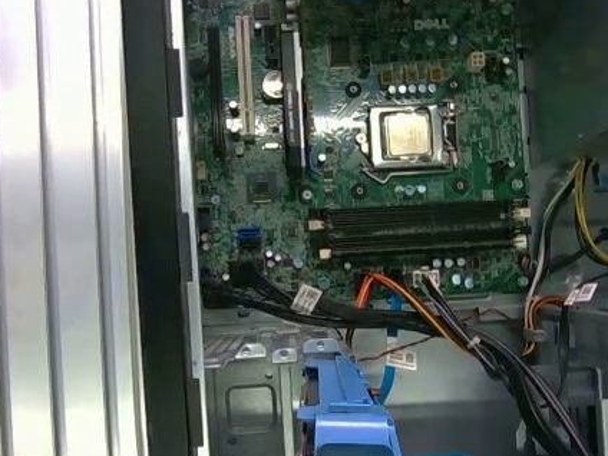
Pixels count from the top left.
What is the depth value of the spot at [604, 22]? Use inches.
13.4 in.
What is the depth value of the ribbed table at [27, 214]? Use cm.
43.7 cm.
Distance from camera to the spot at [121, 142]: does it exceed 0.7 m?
Nope.
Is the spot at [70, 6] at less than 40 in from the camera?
Yep.
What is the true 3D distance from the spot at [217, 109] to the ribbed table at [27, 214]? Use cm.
16.6 cm.
